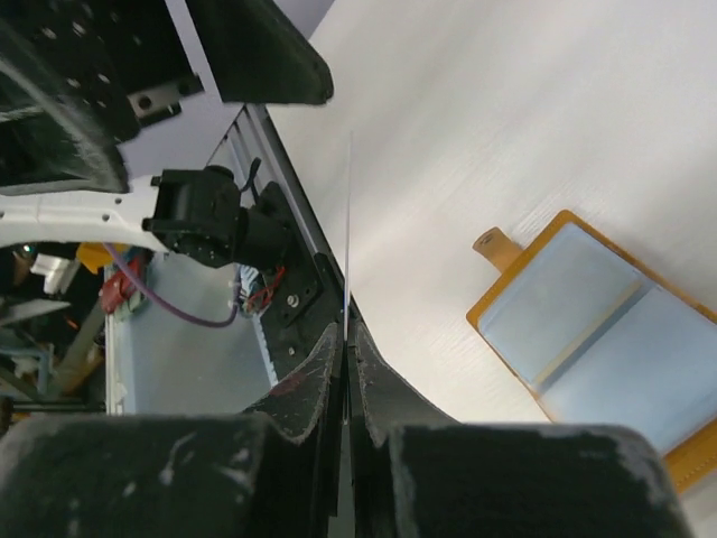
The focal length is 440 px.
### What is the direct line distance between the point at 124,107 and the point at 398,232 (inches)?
10.4 in or so.

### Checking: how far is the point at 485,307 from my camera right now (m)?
0.319 m or so.

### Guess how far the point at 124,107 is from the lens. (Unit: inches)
7.1 in, roughly.

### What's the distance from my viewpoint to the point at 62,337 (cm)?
The camera is 326.3 cm from the point at 62,337.

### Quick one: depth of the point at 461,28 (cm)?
Roughly 41.1 cm.

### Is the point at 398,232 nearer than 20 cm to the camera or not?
no

